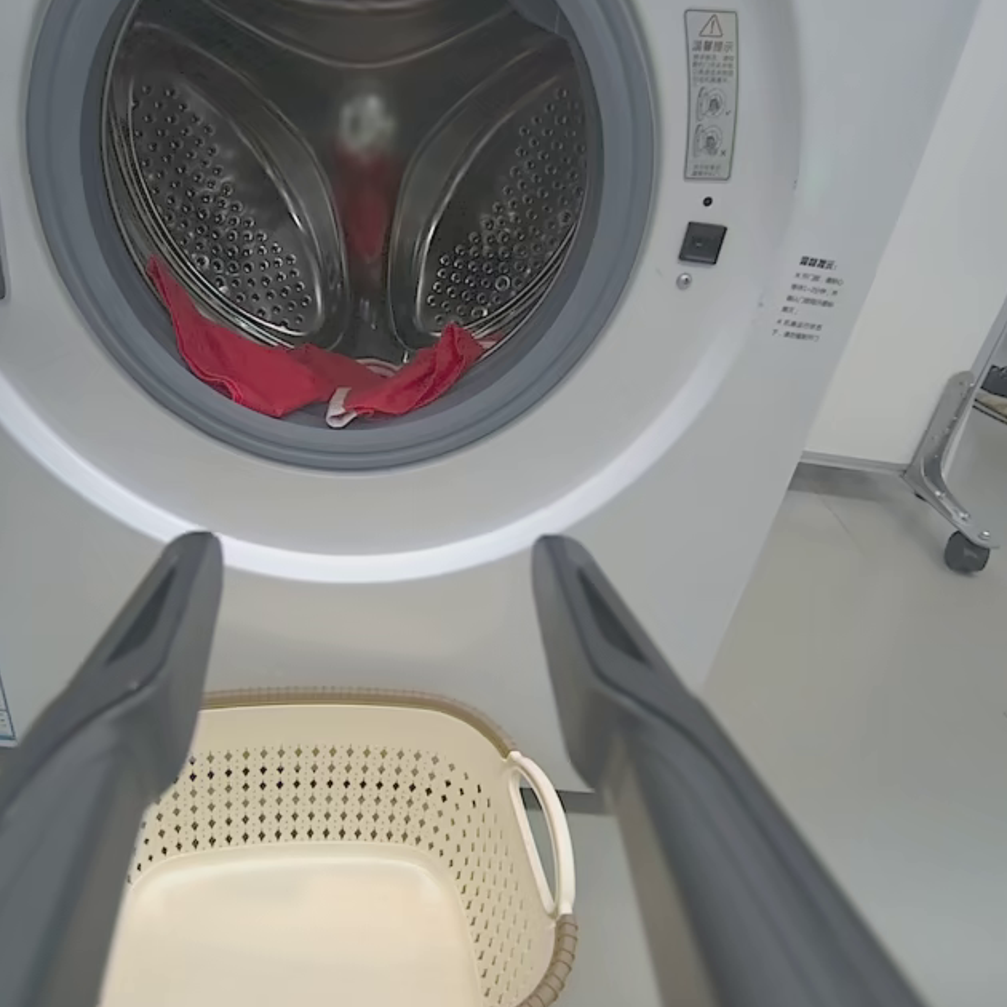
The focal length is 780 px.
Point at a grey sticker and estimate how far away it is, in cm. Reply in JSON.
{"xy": [713, 24], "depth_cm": 36.3}
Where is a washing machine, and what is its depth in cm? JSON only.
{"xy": [10, 128], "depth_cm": 39.6}
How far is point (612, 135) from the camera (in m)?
0.39
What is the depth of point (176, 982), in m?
0.48
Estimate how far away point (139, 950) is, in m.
0.49
